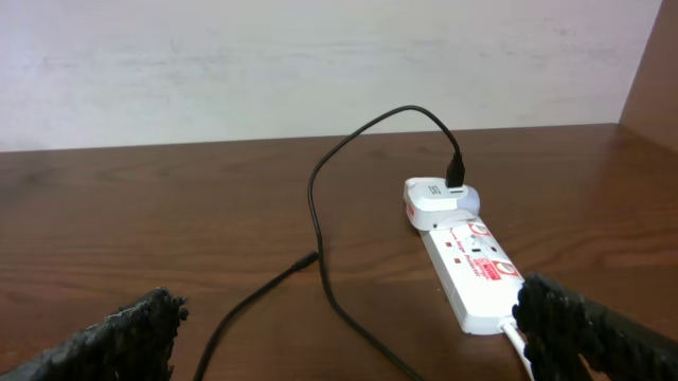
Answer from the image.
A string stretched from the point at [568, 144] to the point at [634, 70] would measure eighteen centimetres.
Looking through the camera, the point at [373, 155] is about fifty-four centimetres away.
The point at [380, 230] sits thirty-eight centimetres from the camera.
